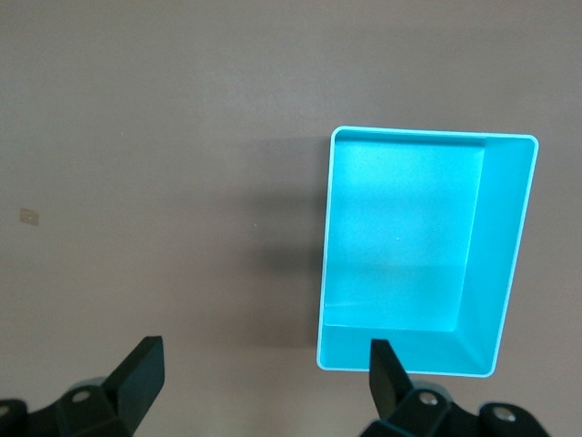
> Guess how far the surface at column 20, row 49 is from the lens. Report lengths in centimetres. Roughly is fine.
roughly 49 cm
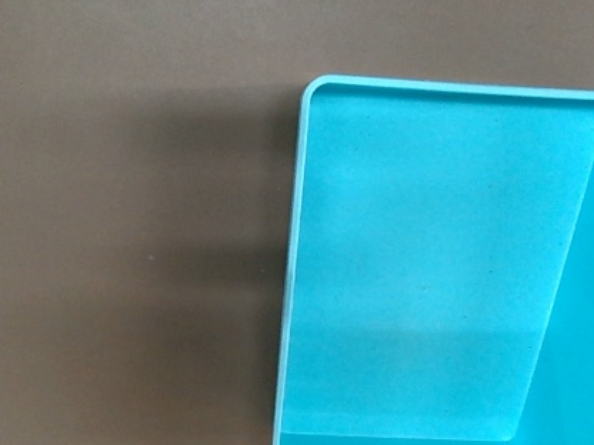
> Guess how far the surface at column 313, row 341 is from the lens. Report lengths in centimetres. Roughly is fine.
roughly 46 cm
